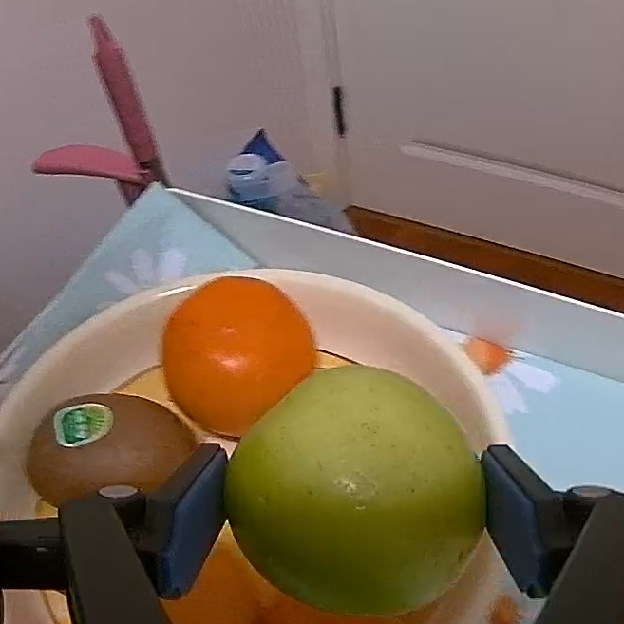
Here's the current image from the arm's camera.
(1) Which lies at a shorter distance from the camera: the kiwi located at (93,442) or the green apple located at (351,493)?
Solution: The green apple, I think.
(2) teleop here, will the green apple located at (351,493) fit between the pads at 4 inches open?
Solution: yep
